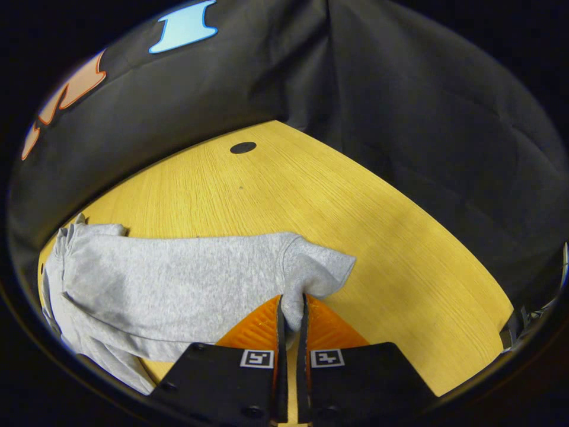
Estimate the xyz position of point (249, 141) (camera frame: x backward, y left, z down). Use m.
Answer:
(-0.360, 0.074, -0.167)

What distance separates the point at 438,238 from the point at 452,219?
13.47 inches

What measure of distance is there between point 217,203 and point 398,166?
473 mm

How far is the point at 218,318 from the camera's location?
12.7 centimetres

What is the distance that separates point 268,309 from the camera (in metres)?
0.11

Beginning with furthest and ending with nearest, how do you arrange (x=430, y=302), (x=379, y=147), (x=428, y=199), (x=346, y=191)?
(x=379, y=147) > (x=428, y=199) > (x=346, y=191) > (x=430, y=302)

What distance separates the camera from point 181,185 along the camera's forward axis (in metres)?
0.28

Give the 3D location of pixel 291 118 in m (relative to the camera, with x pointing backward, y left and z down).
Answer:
(-0.487, -0.016, -0.310)

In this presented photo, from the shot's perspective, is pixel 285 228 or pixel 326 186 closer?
pixel 285 228

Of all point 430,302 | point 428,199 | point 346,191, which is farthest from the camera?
point 428,199

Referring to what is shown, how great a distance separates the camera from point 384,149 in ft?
1.49

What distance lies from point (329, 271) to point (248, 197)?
14.2 cm

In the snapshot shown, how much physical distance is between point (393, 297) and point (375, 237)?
7.3cm

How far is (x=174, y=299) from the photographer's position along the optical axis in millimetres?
139

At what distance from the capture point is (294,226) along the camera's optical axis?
0.652 feet

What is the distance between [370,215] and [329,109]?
0.47 m

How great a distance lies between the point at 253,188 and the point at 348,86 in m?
0.48

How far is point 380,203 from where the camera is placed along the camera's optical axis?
212mm

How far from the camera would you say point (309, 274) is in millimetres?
143

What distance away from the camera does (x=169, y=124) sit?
0.33 m

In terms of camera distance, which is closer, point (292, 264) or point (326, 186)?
point (292, 264)

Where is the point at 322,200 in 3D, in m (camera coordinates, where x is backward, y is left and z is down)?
(-0.222, -0.045, -0.017)
